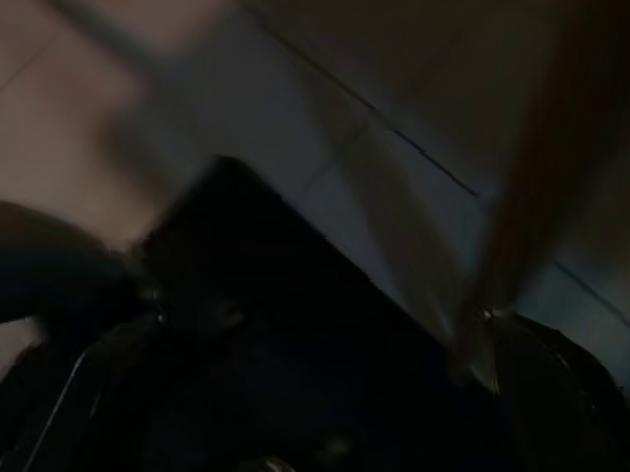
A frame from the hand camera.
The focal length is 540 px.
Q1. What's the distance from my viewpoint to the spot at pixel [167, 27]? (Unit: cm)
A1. 98.2 cm.

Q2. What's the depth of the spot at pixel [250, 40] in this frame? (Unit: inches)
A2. 37.4 in.

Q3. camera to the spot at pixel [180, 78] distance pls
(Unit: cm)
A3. 94.1 cm.

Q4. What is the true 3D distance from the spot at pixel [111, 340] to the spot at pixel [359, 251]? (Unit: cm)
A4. 71.1 cm.

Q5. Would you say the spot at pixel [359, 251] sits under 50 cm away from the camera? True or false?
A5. False.

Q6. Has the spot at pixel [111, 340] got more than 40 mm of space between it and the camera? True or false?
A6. True.

